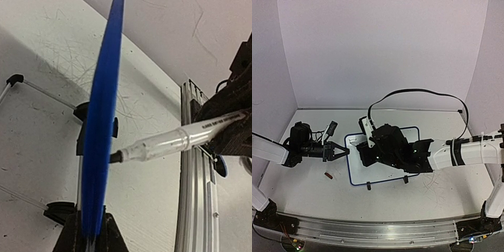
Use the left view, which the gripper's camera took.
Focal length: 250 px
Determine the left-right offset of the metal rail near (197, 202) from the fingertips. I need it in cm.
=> About 18.3 cm right.
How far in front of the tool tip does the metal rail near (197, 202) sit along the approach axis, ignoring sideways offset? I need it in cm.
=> Still 20.1 cm.
